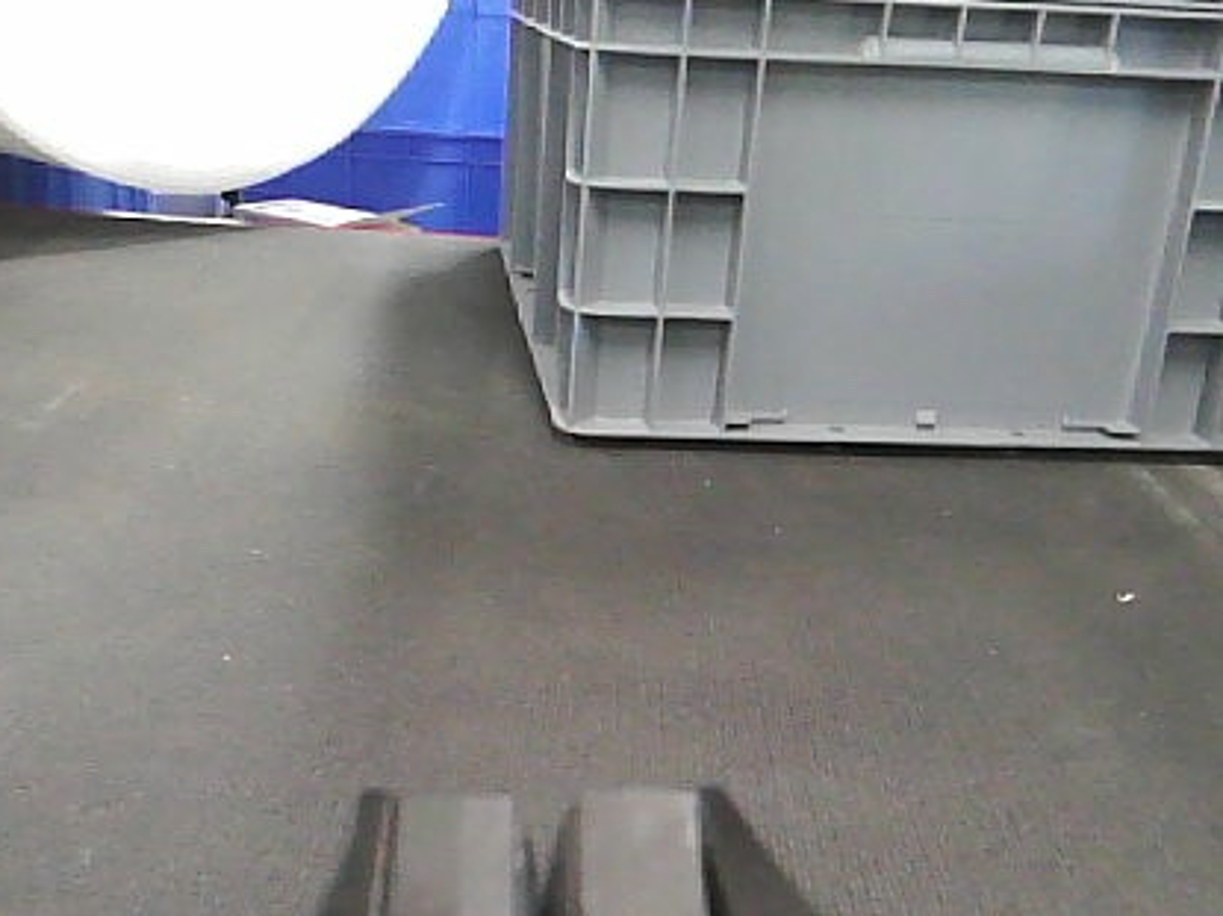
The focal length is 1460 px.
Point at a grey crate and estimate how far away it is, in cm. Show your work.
Location: (941, 131)
Opposite edges: (924, 443), (947, 5)
Size in pixels = √((947 - 924)² + (443 - 5)²) = 439 px
Real size ≈ 22.0 cm
Distance = focal length · real size / size in pixels = 1460 · 22.0 / 439 = 73.2 cm
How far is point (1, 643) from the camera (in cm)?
52.6
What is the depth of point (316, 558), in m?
0.615
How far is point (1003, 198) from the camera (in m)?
0.737
